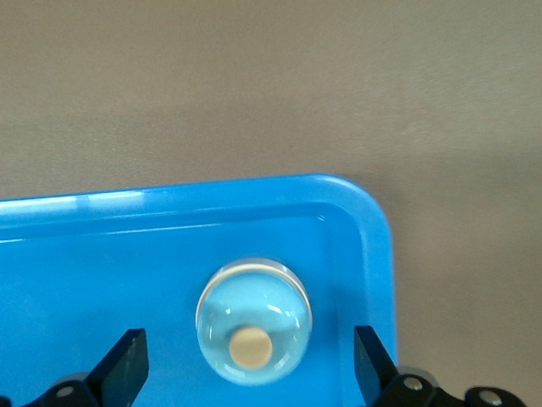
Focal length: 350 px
Taking depth into account, what's the distance between the surface at [432, 171] and the blue bell at pixel [254, 323]?
[A] 12.7 centimetres [B] 23.5 centimetres
A
How long would a straight line from the surface at [43, 165] to the surface at [125, 190] be?
[A] 3.4 centimetres [B] 4.9 centimetres [C] 10.2 centimetres [D] 7.1 centimetres
D
how much behind the blue bell at pixel [254, 323] is the surface at [202, 383]
[A] 4.4 centimetres [B] 2.0 centimetres
A
